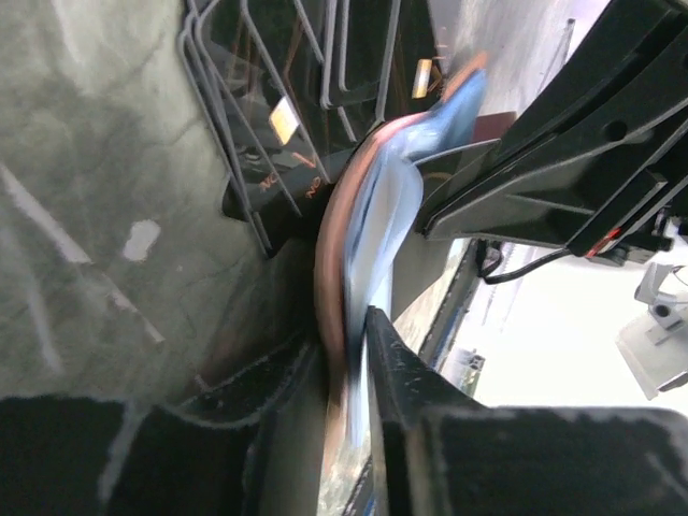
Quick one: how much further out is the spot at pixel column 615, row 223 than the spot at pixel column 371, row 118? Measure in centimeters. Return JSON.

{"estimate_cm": 7.4}

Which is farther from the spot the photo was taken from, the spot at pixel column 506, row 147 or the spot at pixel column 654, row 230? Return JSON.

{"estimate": "spot at pixel column 654, row 230"}

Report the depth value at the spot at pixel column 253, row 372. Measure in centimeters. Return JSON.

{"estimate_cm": 9.1}

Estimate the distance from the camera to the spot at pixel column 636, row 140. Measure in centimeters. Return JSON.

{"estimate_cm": 17.7}

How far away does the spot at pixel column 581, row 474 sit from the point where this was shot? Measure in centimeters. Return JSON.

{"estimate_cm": 3.0}

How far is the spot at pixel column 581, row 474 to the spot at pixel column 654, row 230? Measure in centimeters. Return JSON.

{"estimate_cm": 44.5}

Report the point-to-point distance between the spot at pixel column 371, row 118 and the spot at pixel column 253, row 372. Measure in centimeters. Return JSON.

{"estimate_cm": 7.5}

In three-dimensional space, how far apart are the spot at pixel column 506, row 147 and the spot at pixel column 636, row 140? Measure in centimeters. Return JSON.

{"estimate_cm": 5.1}

